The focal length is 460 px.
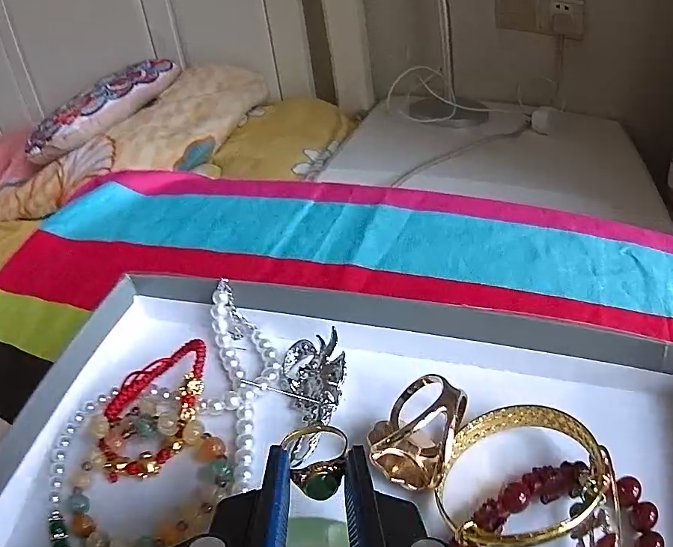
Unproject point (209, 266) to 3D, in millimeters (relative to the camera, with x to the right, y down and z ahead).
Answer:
(-76, -5, 271)

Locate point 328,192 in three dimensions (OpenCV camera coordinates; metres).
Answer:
(-0.005, -0.057, 0.321)

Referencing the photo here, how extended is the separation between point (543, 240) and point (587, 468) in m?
0.15

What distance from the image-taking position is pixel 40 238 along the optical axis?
33.3 centimetres

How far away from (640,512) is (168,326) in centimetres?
22.4

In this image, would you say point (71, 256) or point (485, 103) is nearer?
point (71, 256)

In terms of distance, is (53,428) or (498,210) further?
(498,210)

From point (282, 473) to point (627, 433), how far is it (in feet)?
0.46

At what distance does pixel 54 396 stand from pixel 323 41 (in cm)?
89.2

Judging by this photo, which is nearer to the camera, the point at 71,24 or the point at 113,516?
the point at 113,516

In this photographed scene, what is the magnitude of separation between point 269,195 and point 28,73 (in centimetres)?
134.3

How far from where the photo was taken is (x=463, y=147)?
684 millimetres

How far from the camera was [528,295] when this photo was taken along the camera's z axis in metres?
0.22

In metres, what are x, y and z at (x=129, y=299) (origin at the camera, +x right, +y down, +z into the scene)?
(-0.107, 0.011, 0.222)

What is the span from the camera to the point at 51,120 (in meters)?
0.78

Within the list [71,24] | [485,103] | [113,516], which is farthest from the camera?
[71,24]

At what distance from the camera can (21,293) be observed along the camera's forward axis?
0.28 metres

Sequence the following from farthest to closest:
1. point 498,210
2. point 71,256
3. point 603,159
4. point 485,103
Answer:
point 485,103 → point 603,159 → point 71,256 → point 498,210

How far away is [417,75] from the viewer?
826 millimetres

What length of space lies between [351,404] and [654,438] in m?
0.13

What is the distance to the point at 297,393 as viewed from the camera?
0.18 m

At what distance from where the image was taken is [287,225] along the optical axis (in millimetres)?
293

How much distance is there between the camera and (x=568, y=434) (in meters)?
0.14
